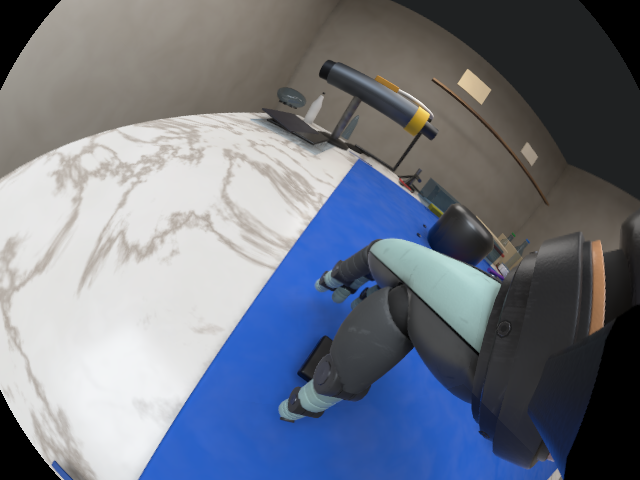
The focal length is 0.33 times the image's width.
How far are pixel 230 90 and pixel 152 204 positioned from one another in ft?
6.515

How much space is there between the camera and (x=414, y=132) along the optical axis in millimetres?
818

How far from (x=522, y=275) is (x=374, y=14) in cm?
323.5

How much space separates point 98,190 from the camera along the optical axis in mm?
169

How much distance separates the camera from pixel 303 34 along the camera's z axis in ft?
5.463

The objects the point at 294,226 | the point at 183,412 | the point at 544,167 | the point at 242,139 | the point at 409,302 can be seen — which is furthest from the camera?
the point at 544,167

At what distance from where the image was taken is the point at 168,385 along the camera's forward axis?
10.6cm

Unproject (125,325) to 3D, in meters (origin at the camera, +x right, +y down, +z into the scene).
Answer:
(-0.162, 0.071, 0.114)

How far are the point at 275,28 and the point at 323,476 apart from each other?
2.548 metres

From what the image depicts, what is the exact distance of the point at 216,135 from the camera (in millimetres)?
438

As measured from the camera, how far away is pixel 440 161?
7.517ft

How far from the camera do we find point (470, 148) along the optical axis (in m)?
2.066

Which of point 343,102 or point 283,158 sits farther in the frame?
point 343,102

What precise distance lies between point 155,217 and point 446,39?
3.229m

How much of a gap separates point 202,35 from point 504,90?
3269 millimetres

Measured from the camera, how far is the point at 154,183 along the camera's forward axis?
0.775 ft

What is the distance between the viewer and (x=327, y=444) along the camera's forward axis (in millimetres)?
119

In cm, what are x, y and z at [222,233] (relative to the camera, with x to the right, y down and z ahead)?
(-12.1, -0.8, 24.5)

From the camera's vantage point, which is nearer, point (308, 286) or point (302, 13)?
point (308, 286)

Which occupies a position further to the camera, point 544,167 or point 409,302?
point 544,167

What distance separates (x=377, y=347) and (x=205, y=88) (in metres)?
1.976

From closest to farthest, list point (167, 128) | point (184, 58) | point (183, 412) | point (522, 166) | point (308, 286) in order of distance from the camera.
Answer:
point (183, 412) → point (308, 286) → point (167, 128) → point (184, 58) → point (522, 166)

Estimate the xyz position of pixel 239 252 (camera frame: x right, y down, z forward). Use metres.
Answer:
(-0.095, 0.015, 0.239)
